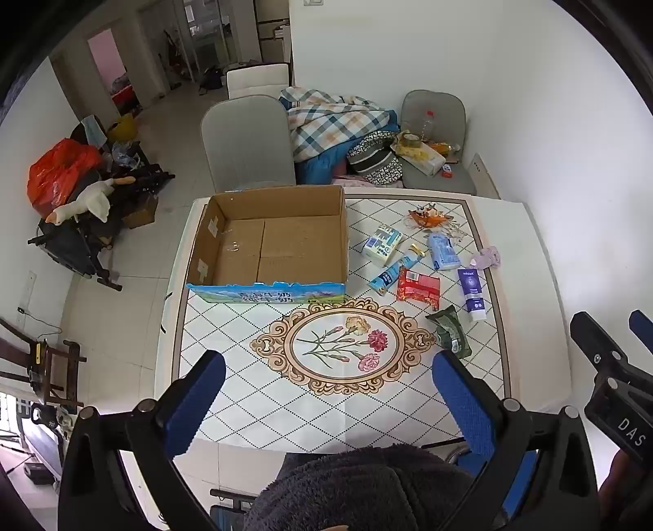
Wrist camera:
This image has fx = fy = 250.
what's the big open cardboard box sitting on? the table
Can you tell how much farther the camera is from the surface at 215,152 than from the red snack packet near 419,288? by 0.360 metres
I'd like the distance from the camera to the white-and-blue tissue pack near 383,244. Its depth is about 0.549 metres.
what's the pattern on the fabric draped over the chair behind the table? It has a checked plaid pattern.
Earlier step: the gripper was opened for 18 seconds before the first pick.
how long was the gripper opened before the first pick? 18 seconds
I'd like to know how much farther the surface at 164,203 is than the floral medallion near 343,345 from where the camera is. 1.111 metres more distance.
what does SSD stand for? solid-state drive
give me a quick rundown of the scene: A table with a patterned top holds an open cardboard box and a loose group of small packets and tubes. Chairs behind it are piled with fabric and other items, and a cluttered stroller stands off to the left. Parts of the gripper show along the lower and right edges.
